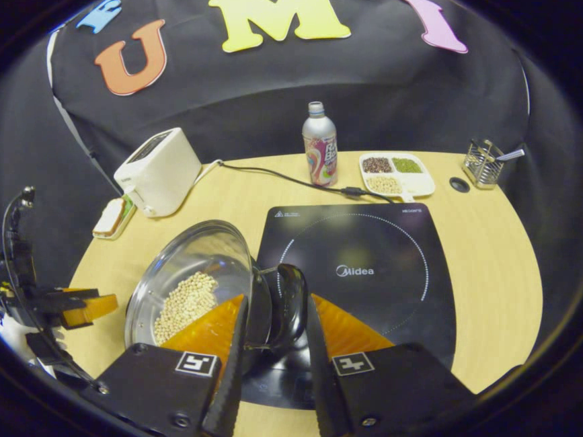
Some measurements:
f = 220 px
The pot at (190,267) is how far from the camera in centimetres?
That's 26.7 cm.
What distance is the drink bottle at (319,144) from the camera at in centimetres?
Looks like 38.1 cm.
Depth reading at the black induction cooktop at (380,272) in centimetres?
Close to 25.3 cm.
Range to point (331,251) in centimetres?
It's roughly 29.3 cm from the lens.
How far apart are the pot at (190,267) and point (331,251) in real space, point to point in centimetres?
Roughly 19.7 cm.
